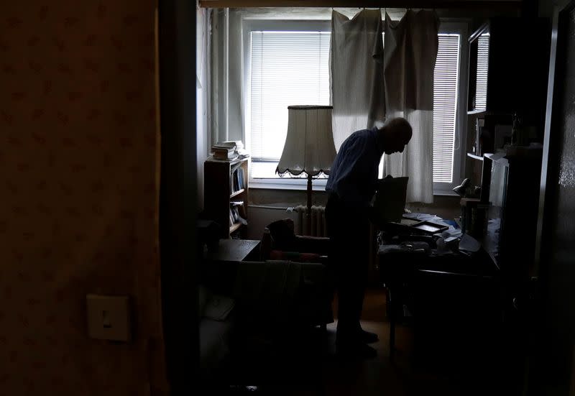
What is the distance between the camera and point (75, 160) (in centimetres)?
107

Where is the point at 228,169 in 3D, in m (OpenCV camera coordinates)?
(-0.45, -0.21, 4.12)

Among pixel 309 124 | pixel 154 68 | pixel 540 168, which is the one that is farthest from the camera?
pixel 309 124

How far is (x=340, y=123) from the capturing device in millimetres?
4531

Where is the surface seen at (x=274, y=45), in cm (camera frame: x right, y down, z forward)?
(-11, -132, 471)

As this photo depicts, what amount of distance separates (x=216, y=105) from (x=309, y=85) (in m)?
0.82

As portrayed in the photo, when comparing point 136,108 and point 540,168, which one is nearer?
point 136,108

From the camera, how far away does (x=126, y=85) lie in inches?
40.7

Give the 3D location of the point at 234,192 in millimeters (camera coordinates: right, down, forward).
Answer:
(-427, -41, 4414)

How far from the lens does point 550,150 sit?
1.37m

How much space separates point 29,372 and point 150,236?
1.35 feet

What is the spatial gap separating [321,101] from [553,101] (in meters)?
3.42

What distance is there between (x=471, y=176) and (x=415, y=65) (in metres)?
1.09

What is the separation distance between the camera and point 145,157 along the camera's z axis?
105 centimetres

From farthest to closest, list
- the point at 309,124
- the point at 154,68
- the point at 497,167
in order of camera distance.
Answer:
the point at 309,124, the point at 497,167, the point at 154,68

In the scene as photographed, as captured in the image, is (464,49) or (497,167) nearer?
(497,167)

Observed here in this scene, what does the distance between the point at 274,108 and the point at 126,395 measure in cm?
384

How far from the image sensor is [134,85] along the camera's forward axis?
40.6 inches

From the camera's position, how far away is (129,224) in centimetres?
108

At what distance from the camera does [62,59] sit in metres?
1.05

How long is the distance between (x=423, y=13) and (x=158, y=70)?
12.4 ft

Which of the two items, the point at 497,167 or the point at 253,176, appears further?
the point at 253,176

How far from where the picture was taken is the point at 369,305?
414cm
